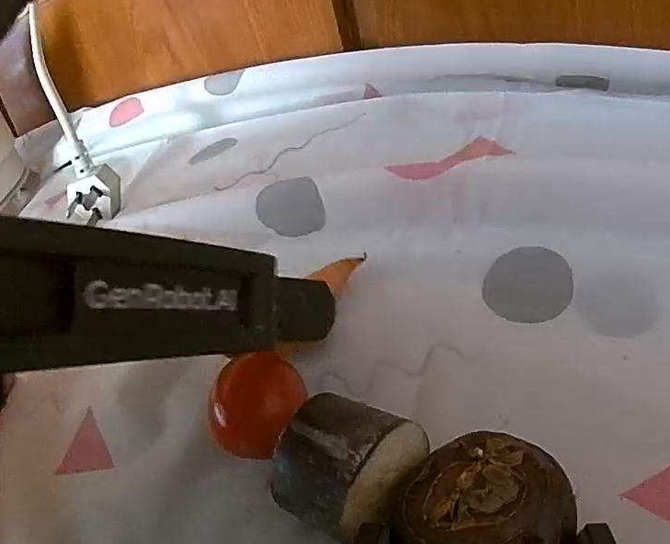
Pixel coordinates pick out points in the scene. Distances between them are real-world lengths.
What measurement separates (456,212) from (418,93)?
0.13 m

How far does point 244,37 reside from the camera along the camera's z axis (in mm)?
373

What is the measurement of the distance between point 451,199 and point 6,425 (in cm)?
19.5

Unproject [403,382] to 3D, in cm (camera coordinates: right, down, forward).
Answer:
(2.0, 3.3, 16.3)

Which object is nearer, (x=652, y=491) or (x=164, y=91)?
(x=652, y=491)

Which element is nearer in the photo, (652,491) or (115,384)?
(652,491)

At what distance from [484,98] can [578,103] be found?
0.05 meters

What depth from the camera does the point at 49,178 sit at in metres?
0.44

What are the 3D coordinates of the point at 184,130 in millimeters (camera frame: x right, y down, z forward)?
(-108, -100, 381)

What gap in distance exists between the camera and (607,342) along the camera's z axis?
15.3 cm

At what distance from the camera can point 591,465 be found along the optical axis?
0.12 meters

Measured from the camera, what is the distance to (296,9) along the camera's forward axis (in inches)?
13.73

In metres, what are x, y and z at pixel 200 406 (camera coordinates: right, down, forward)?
(-0.044, 0.041, 0.176)

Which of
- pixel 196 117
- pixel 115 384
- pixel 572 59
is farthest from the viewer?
pixel 196 117

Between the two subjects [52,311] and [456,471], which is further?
[456,471]

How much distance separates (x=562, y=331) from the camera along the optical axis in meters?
0.16

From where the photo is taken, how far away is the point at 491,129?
0.26 m

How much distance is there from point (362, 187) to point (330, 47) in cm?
18.5

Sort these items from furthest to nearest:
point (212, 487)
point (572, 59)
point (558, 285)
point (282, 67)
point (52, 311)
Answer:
point (282, 67)
point (572, 59)
point (558, 285)
point (212, 487)
point (52, 311)

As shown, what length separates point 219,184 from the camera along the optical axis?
0.30m

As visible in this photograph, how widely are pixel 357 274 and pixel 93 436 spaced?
110mm

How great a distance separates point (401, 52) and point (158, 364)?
228 mm

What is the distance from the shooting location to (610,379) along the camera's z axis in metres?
0.14
